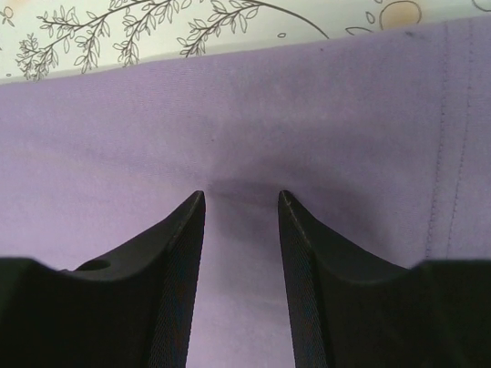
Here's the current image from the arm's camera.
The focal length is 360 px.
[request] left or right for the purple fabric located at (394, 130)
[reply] Right.
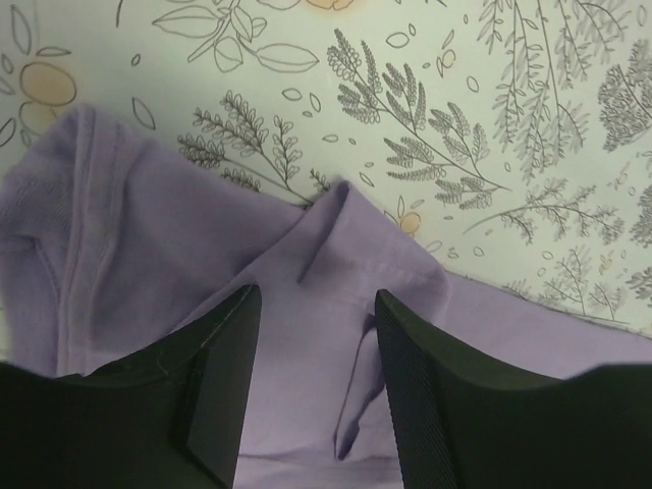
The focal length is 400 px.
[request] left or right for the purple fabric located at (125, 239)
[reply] Left.
